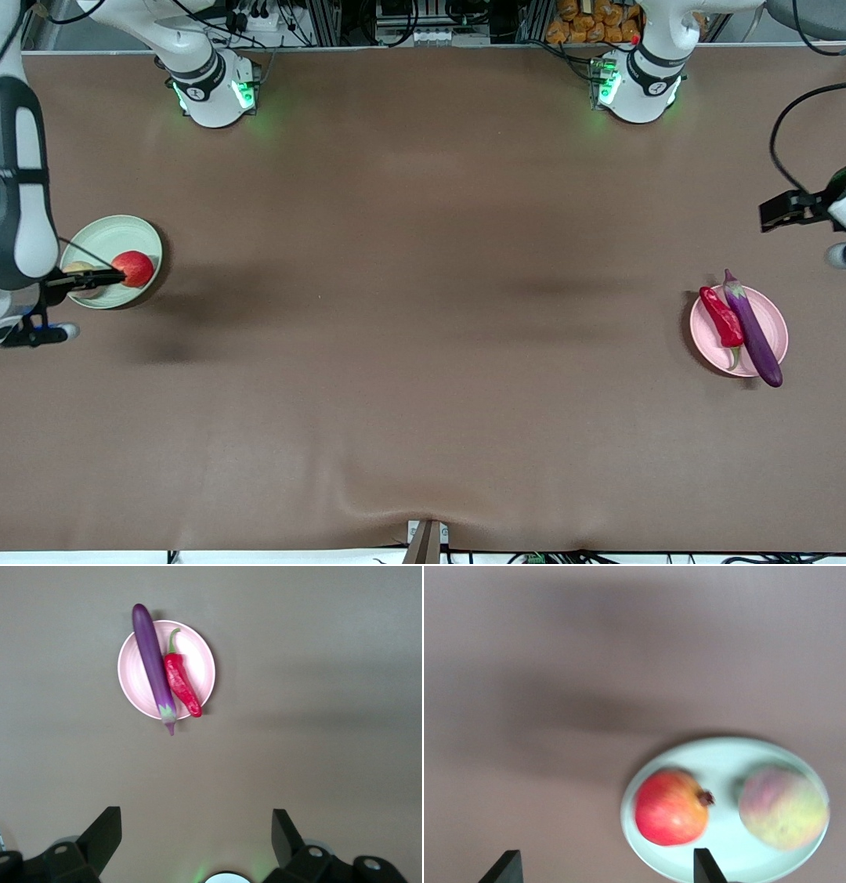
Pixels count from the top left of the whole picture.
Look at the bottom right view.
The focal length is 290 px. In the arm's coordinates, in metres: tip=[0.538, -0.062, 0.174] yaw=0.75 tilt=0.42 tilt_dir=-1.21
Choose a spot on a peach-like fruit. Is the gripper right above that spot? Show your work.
Peach-like fruit: at (782, 807)
Where the gripper would land: (643, 722)
Offset right in the image ≈ 0.137 m
Offset up in the image ≈ -0.045 m
Image right, in the arm's axes = (cos(yaw), sin(yaw)) = (cos(0.75), sin(0.75)) = (0.732, 0.682)
Image up, in the arm's axes = (-sin(yaw), cos(yaw)) = (-0.682, 0.732)
Move = offset right × image right + offset up × image up = 0.137 × (0.732, 0.682) + (-0.045) × (-0.682, 0.732) = (0.131, 0.060) m
Goal = tip + move = (0.538, -0.062) + (0.131, 0.060) = (0.669, -0.002) m
Distance to move = √(0.131² + 0.060²) = 0.144 m
Lined up (within 0.02 m)? 0.144 ≥ 0.02, so no
